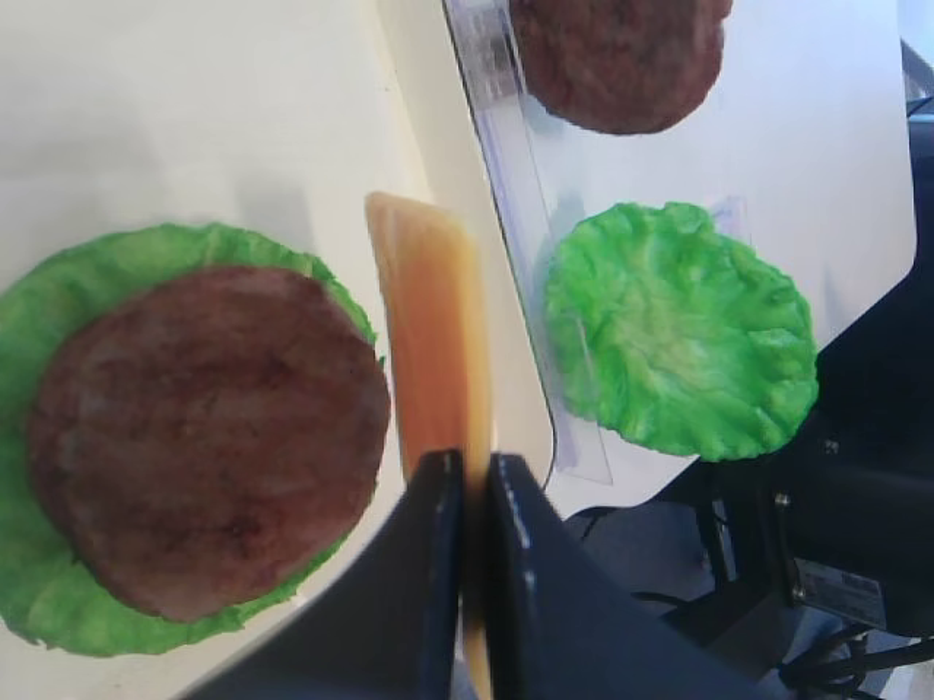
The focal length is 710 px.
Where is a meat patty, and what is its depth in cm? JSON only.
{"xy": [209, 422], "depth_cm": 18.1}
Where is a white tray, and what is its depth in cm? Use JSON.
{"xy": [248, 113], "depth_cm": 22.7}
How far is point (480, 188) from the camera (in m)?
0.264
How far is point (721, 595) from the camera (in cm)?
46.7
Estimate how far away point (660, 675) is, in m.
0.060
